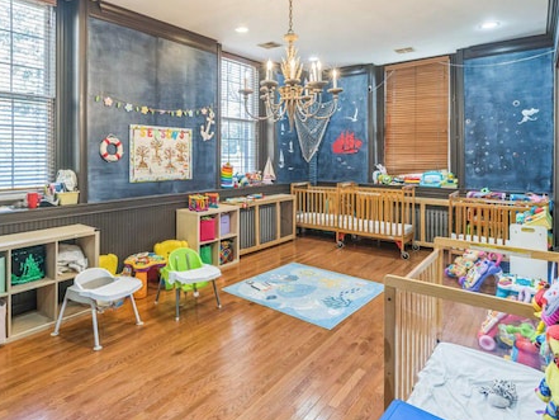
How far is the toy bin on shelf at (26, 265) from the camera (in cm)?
280.8
